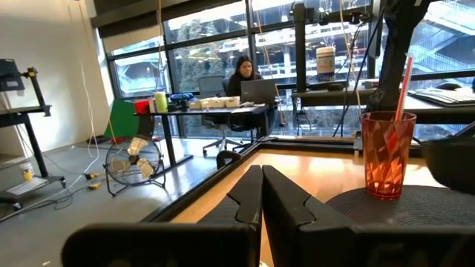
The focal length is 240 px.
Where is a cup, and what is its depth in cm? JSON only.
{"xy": [387, 133], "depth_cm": 43.4}
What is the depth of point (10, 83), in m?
2.68
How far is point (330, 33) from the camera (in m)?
2.93
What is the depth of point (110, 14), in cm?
402.8
